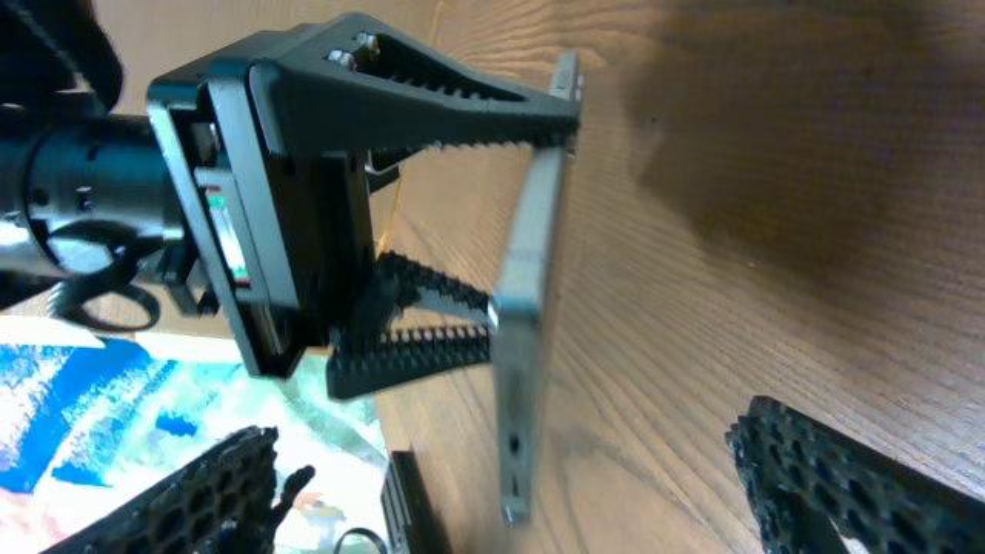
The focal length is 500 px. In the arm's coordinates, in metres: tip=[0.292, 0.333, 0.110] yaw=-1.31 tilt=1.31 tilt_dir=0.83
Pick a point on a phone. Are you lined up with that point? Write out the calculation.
Phone: at (520, 408)
Where the gripper would land if lowered vertically: (868, 492)
Gap right in the image ≈ 0.003 m
Gap up in the image ≈ 0.010 m
Image right, in the arm's axes = (cos(yaw), sin(yaw)) = (cos(-1.31), sin(-1.31)) = (0.258, -0.966)
Image up, in the arm's axes = (-sin(yaw), cos(yaw)) = (0.966, 0.258)
Move = gap right · image right + gap up · image up = 0.003 · (0.258, -0.966) + 0.010 · (0.966, 0.258) = (0.010, 0.000) m
New position = tip + move = (0.292, 0.333) + (0.010, 0.000) = (0.302, 0.333) m
Length of the move = √(0.010² + 0.000²) = 0.010 m
Lined up (within 0.02 m)? 0.010 < 0.02, so yes
